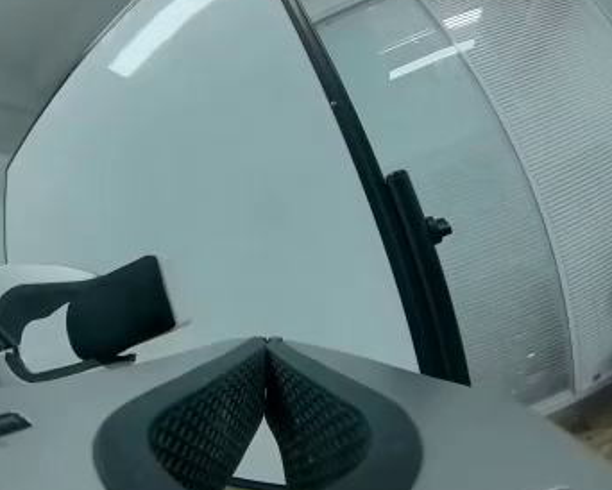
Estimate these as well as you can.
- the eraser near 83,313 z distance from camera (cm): 15.8
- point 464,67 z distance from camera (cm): 112.6
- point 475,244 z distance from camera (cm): 119.9
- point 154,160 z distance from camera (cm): 32.8
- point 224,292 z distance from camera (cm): 29.2
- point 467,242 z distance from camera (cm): 121.0
